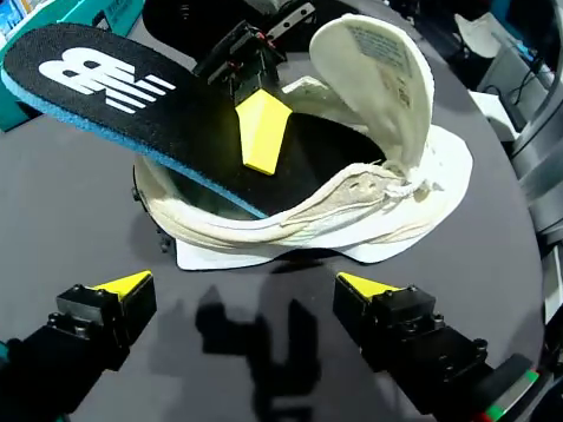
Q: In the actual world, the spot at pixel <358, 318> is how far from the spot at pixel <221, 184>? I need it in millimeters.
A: 80 millimeters
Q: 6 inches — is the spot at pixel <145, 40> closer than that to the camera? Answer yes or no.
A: no
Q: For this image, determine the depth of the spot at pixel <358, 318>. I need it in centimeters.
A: 8.9 centimeters
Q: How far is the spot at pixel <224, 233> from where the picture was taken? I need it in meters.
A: 0.125 meters
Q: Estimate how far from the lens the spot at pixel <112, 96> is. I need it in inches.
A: 2.6 inches
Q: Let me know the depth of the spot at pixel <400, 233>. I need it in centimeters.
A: 18.0 centimeters
